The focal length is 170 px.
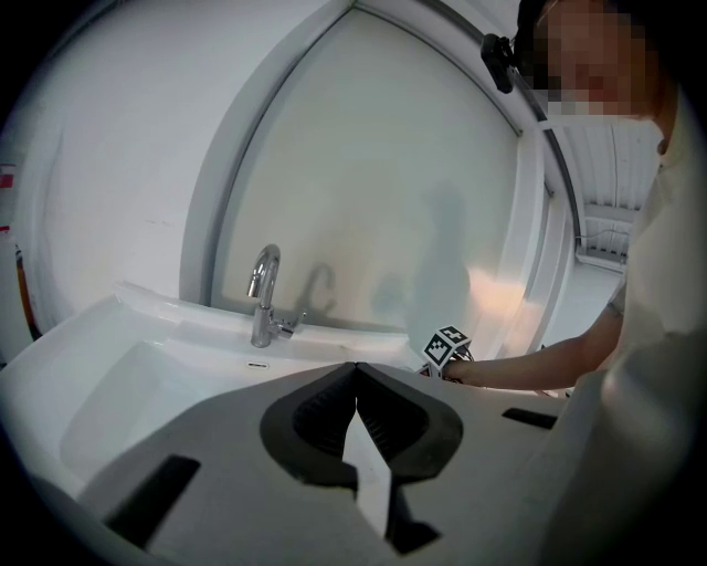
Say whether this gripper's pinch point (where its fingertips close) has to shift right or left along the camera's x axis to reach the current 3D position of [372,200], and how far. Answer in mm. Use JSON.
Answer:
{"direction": "right", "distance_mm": 65}

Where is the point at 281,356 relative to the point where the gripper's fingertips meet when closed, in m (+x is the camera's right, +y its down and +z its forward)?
(-0.187, 0.131, 0.264)

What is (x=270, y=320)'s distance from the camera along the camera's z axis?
0.37 meters

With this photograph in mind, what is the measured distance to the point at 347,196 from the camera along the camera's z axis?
0.55m

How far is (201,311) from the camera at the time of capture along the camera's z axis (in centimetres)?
35.5

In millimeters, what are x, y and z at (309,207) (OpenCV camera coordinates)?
(-147, -254, 526)

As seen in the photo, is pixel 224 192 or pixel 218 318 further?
pixel 224 192

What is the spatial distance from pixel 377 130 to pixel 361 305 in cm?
71.0

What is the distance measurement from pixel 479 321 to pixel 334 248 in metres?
1.16

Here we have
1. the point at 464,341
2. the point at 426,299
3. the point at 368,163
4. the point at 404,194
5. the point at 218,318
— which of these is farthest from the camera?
the point at 426,299

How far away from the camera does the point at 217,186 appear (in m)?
0.37

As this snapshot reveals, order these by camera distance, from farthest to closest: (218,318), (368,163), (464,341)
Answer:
(368,163) → (218,318) → (464,341)

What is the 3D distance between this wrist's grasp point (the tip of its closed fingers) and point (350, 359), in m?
0.40

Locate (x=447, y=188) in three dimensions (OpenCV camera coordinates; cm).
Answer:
(45.2, -44.9, 67.3)

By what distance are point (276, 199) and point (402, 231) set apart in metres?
0.49

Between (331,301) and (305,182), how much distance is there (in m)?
0.43

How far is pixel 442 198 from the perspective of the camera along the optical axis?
0.68 metres

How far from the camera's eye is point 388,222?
0.62 metres

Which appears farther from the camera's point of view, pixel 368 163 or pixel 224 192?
pixel 368 163

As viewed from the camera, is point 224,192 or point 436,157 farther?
point 436,157

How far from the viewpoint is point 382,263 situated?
0.66m

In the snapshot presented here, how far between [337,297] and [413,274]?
353 mm

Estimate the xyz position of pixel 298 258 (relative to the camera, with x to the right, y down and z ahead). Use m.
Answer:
(-0.188, -0.083, 0.555)

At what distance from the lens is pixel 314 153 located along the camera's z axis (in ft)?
1.58

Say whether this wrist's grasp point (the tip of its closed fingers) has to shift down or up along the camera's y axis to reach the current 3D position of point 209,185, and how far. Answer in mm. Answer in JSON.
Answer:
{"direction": "up", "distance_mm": 324}

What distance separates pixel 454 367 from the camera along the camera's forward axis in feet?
0.97

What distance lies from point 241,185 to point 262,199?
0.09 metres
